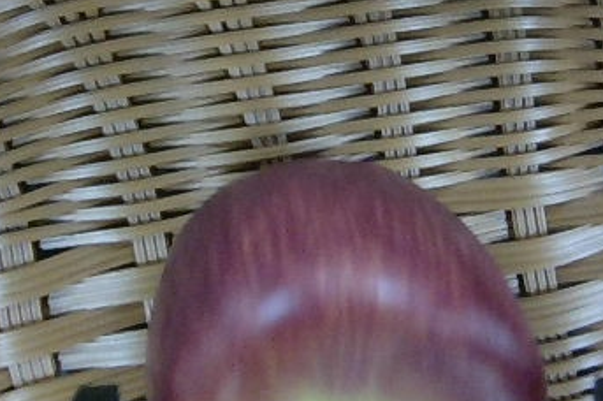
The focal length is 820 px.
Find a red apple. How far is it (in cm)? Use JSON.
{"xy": [345, 364], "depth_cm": 13.3}
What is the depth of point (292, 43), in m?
0.199
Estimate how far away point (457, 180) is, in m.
0.206
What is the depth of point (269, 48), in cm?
19.7
